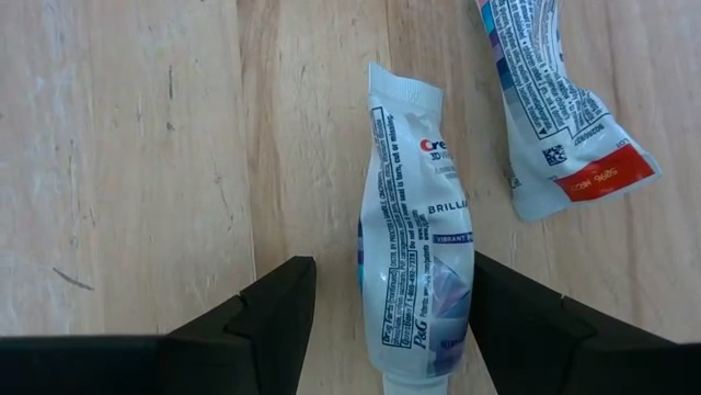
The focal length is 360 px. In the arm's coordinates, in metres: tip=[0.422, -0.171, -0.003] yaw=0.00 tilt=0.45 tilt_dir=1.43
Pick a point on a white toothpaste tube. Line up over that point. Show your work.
White toothpaste tube: at (414, 263)
Where the gripper would land: (386, 263)
Gap right in the picture ≈ 0.004 m
Gap up in the picture ≈ 0.001 m
Picture right, in the arm's axes = (cos(yaw), sin(yaw)) = (cos(0.00), sin(0.00)) = (1.000, 0.000)
Picture up, in the arm's axes = (-sin(yaw), cos(yaw)) = (0.000, 1.000)
Move = gap right · picture right + gap up · picture up = 0.004 · (1.000, 0.000) + 0.001 · (0.000, 1.000) = (0.004, 0.001) m
Goal = tip + move = (0.422, -0.171) + (0.004, 0.001) = (0.426, -0.170) m
Length of the move = √(0.004² + 0.001²) = 0.004 m
Already lined up (within 0.02 m)? 0.004 < 0.02, so yes
